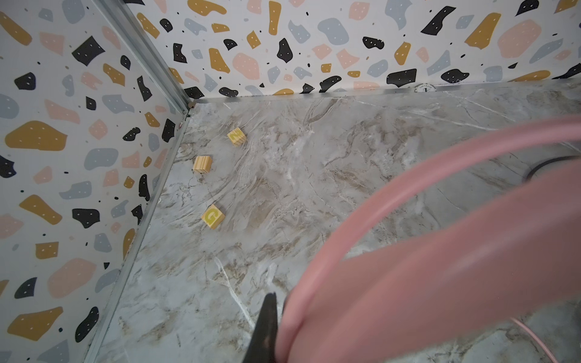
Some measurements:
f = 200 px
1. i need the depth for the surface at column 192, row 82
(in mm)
Approximately 503 mm.
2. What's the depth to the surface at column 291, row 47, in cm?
It's about 40.7 cm away.
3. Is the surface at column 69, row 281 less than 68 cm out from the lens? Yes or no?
yes
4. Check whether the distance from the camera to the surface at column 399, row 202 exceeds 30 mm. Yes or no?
yes
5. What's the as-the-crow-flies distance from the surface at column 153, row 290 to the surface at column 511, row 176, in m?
About 0.591 m apart.
